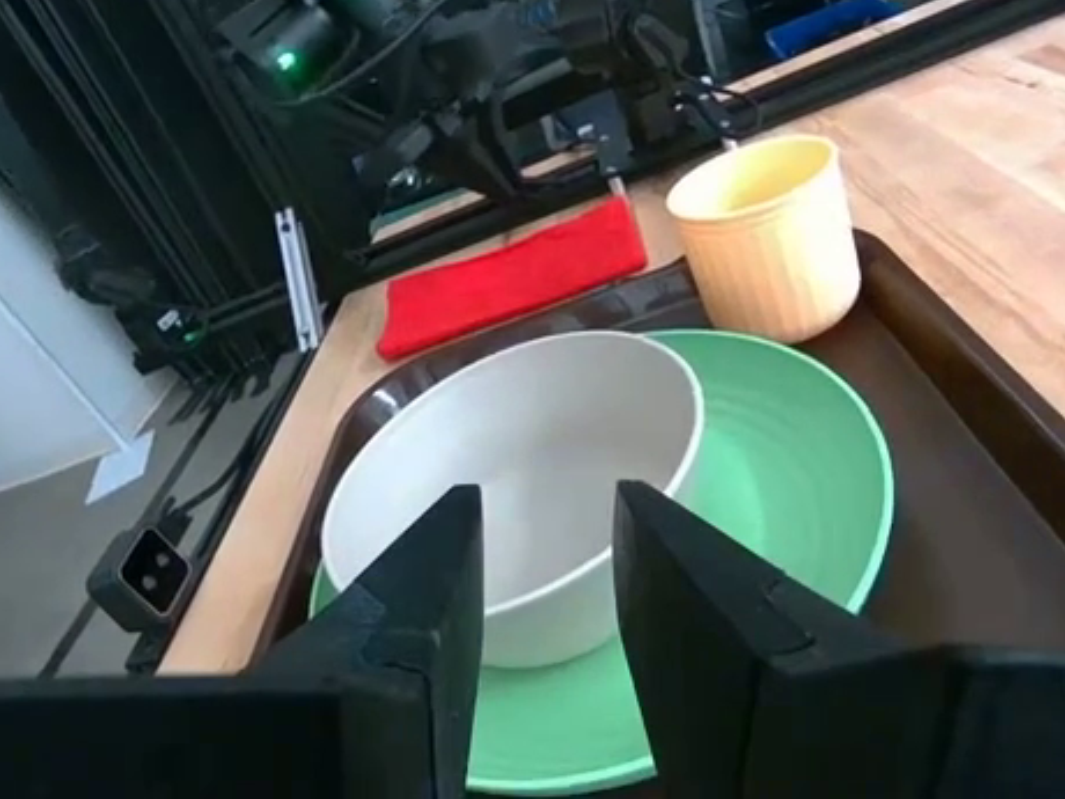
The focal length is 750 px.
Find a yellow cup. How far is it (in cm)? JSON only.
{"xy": [748, 274], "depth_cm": 38.5}
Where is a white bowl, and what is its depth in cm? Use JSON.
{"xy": [568, 415], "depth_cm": 38.5}
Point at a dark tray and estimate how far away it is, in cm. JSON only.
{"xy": [1043, 559], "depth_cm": 25.4}
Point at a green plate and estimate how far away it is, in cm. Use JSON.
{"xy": [795, 494], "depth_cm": 30.9}
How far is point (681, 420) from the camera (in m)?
0.304
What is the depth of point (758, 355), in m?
0.359
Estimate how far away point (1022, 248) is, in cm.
39.3
